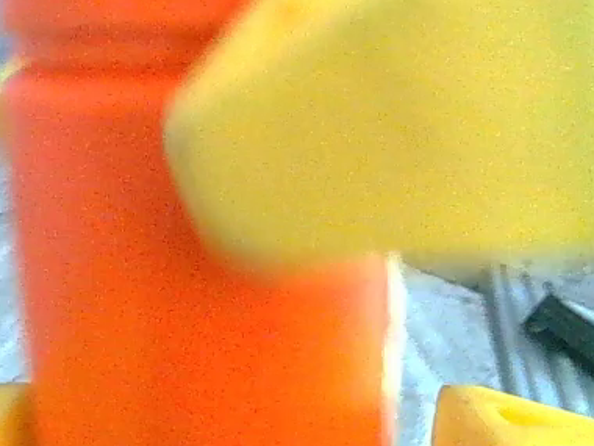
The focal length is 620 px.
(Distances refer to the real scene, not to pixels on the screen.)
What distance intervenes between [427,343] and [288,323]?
0.546 m

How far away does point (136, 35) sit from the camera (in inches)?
2.30

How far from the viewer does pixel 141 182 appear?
0.060m

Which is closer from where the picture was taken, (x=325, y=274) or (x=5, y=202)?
(x=325, y=274)

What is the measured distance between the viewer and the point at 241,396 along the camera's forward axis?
0.230 feet

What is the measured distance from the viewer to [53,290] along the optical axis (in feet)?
0.222

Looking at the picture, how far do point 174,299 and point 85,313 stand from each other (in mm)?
11

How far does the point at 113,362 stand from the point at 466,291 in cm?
64.8

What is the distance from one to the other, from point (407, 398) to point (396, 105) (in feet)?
1.668

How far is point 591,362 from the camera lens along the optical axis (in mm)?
631

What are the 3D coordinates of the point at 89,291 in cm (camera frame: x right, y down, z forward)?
(-2.3, 0.8, 6.6)

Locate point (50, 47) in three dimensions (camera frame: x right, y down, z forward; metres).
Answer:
(-0.026, -0.019, 0.062)

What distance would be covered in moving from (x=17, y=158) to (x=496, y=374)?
58.9cm

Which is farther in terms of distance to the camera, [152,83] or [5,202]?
[5,202]

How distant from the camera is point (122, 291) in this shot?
65 millimetres

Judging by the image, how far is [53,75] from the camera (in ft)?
0.204

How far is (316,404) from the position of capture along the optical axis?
0.242 ft

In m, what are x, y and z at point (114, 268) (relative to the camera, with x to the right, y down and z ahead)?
(-0.019, 0.005, 0.064)

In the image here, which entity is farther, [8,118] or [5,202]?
[5,202]

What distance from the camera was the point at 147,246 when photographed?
63 millimetres
